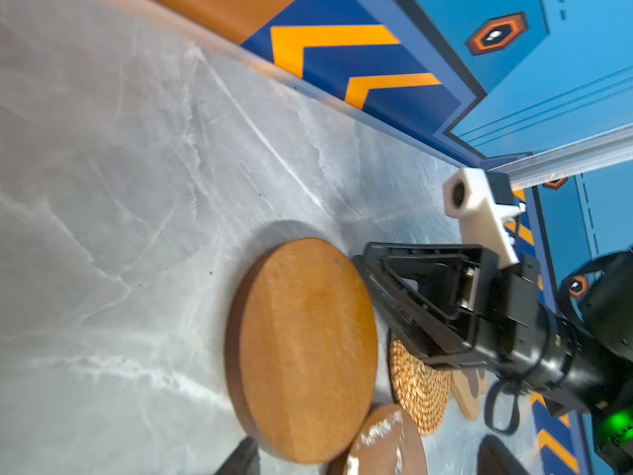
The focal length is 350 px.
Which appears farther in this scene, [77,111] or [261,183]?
[261,183]

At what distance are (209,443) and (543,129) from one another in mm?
555

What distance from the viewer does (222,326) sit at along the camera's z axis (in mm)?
164

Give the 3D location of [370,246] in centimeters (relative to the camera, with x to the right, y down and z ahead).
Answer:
(3.4, 0.5, 21.5)

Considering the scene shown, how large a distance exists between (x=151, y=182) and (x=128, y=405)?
0.078 metres

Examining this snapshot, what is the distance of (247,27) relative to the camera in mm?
226

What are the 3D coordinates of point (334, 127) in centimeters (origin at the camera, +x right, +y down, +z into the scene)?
(1.5, -7.4, 26.3)

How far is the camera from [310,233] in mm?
220

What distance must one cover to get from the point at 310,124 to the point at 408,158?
0.149m

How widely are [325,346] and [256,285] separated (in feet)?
0.170

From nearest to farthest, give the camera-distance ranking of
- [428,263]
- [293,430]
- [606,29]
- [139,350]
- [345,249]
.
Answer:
[139,350], [293,430], [428,263], [345,249], [606,29]

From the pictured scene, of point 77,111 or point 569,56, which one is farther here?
point 569,56

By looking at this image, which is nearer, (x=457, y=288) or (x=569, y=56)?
(x=457, y=288)

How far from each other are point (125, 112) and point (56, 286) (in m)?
0.067

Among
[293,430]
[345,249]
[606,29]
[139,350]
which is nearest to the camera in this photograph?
[139,350]

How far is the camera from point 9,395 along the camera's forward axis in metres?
0.112

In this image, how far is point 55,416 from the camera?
0.386 ft

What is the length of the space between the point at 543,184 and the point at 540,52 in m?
0.426

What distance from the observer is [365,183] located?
0.926 feet

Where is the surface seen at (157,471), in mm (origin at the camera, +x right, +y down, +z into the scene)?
(-55, 78, 134)

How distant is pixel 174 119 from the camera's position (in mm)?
169

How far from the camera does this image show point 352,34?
241 millimetres

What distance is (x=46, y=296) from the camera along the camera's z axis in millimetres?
123
